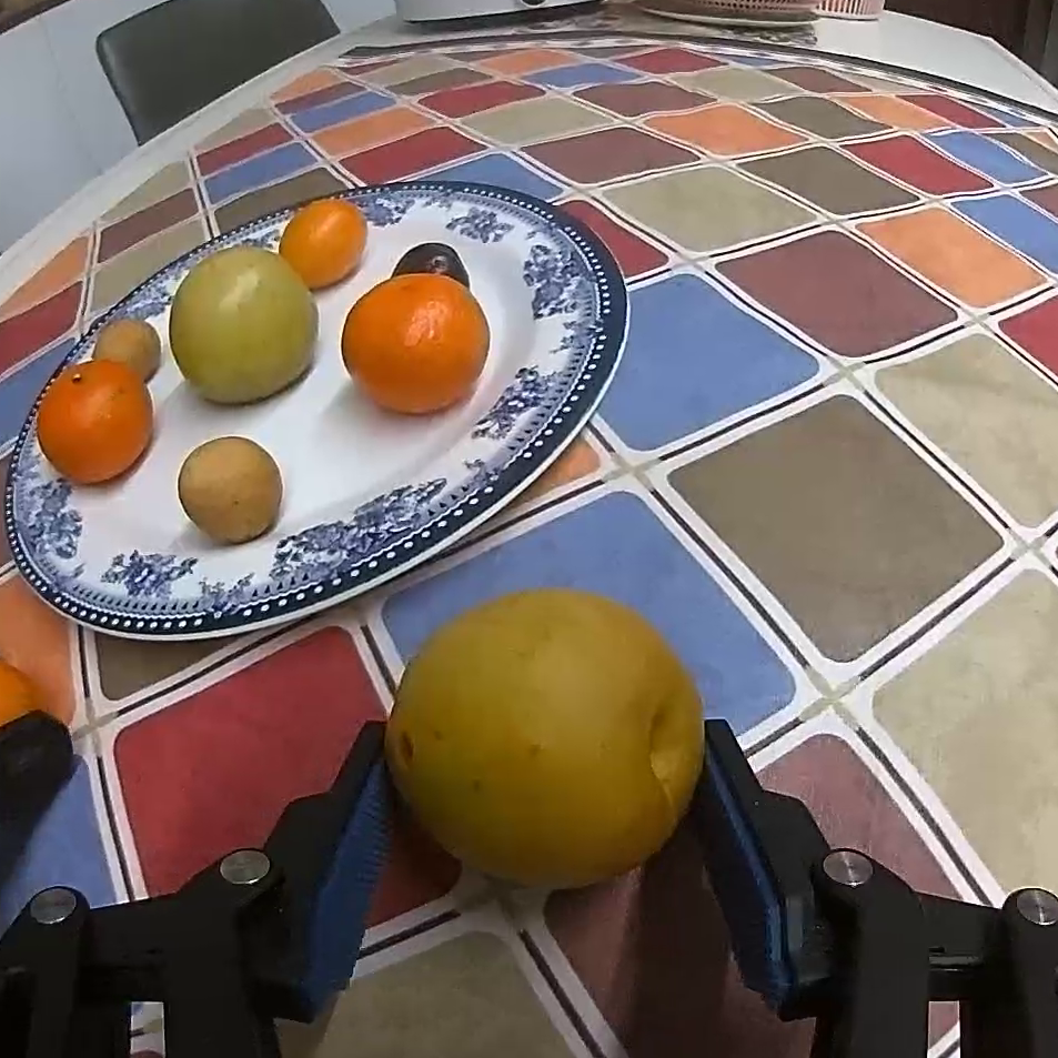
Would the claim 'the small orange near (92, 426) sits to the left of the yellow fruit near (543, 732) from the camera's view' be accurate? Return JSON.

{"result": "yes"}

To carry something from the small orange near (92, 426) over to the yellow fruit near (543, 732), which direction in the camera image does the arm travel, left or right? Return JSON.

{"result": "right"}

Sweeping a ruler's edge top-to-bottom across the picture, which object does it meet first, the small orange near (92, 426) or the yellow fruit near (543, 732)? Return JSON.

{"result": "the small orange"}

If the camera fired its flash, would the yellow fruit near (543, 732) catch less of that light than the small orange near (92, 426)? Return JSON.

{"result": "no"}

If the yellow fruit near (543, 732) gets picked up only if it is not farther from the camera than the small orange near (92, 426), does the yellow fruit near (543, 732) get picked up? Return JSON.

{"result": "yes"}

